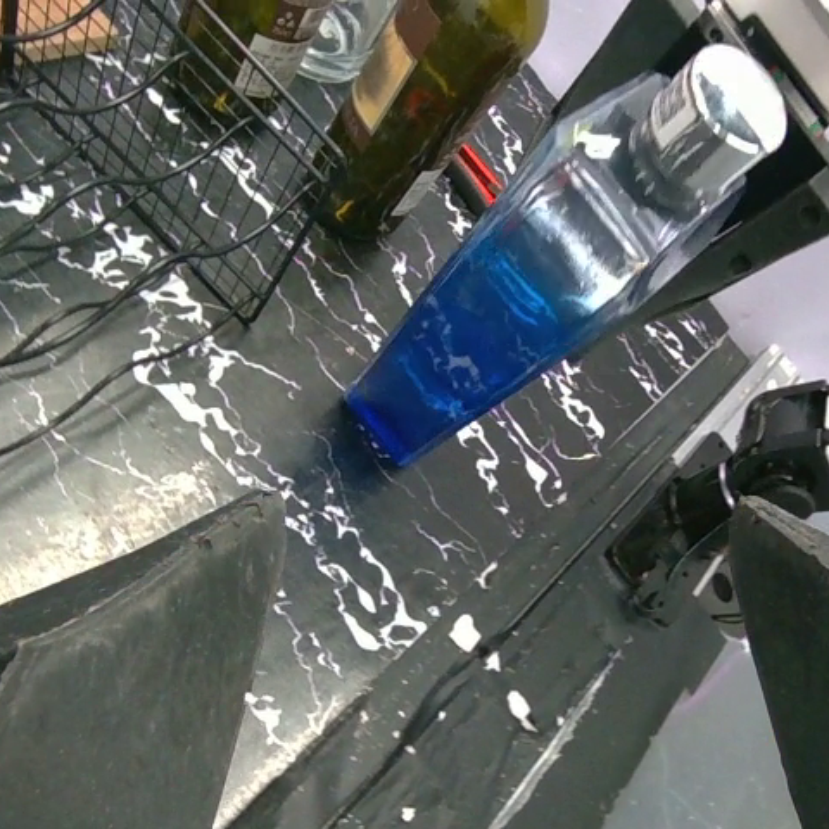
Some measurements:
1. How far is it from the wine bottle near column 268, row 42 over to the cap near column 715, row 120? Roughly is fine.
34 centimeters
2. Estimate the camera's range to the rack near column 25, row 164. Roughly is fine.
40 centimeters
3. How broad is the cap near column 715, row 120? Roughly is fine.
3 centimeters
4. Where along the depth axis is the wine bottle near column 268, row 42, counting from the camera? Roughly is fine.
44 centimeters
